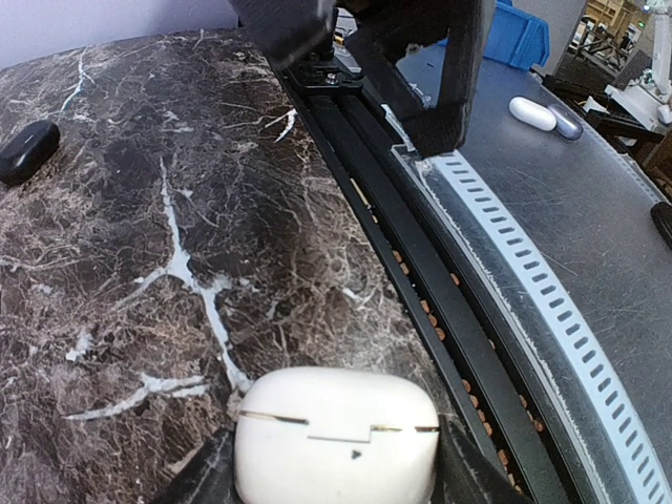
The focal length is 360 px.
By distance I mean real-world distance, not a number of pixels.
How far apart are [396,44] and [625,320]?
0.842ft

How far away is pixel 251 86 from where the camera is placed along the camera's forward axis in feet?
1.054

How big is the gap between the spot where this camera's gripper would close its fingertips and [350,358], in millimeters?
77

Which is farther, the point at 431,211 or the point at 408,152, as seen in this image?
the point at 408,152

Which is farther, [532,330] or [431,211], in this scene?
[431,211]

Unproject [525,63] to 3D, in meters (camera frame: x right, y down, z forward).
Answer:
(0.378, -0.363, 0.551)

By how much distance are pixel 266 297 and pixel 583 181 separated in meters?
0.363

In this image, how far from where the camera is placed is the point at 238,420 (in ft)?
0.272

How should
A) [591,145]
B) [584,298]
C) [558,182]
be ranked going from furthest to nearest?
[591,145] → [558,182] → [584,298]

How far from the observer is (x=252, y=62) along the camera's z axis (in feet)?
1.178

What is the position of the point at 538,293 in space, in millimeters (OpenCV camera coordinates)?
(141, 27, 212)

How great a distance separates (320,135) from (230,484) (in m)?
0.258

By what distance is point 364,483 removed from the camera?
0.071 meters

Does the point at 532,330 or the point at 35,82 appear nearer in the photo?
the point at 532,330

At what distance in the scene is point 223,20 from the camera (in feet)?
1.589

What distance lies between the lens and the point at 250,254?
0.197 meters

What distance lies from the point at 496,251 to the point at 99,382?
24.6 cm

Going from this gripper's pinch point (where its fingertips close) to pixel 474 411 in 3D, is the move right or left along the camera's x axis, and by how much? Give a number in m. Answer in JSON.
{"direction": "right", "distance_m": 0.071}

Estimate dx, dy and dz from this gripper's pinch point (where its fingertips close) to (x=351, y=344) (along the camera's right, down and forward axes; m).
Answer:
(0.009, -0.009, 0.081)

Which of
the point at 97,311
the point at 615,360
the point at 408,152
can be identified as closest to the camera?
the point at 97,311

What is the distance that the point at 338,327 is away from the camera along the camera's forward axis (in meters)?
0.178

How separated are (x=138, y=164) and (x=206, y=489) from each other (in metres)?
0.226

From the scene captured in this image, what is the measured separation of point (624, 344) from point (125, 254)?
337mm

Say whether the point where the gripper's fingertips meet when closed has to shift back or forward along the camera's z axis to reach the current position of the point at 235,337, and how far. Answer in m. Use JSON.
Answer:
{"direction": "forward", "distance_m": 0.073}

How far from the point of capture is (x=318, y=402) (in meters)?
0.082

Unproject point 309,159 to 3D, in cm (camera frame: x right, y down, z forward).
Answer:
(-1.3, -7.0, 26.0)

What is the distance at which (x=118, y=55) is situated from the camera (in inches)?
13.70
